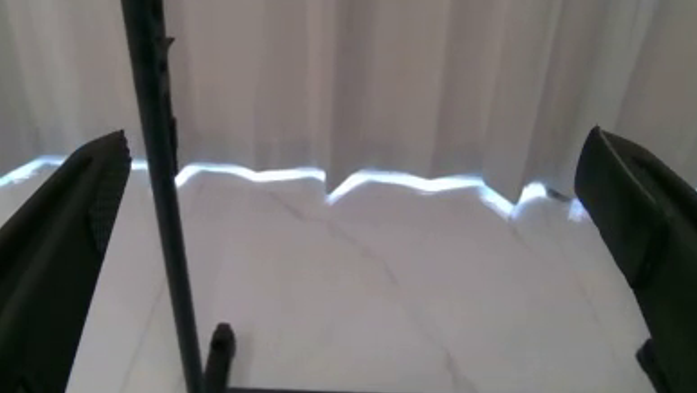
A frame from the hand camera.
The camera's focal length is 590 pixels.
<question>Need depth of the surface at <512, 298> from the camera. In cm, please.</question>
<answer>About 114 cm</answer>
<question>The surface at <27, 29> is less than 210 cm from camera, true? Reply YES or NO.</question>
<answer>YES</answer>
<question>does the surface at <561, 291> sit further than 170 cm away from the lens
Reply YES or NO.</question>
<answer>NO</answer>
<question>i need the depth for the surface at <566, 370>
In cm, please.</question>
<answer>About 101 cm</answer>
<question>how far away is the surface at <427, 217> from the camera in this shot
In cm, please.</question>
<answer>About 135 cm</answer>
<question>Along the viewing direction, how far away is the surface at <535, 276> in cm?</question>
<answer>About 120 cm</answer>
